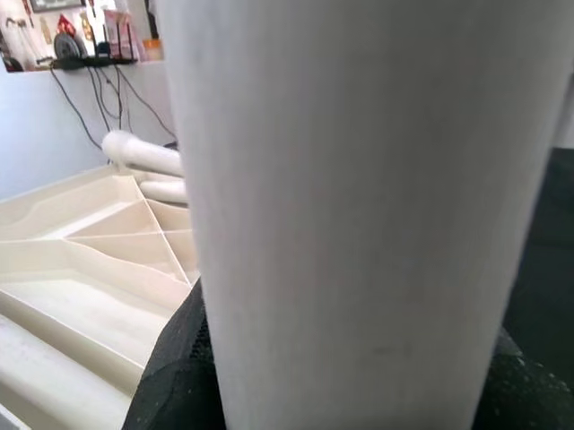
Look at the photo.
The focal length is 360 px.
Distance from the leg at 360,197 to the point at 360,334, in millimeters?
About 21 millimeters apart.
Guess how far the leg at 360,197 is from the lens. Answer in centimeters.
Its depth is about 4.5 centimeters.
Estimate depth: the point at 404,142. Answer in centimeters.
Roughly 4.2 centimeters.
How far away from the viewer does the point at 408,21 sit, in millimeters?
Depth: 38 millimeters.
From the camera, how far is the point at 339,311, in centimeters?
Close to 5.1 centimeters.
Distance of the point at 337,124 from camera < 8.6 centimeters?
yes
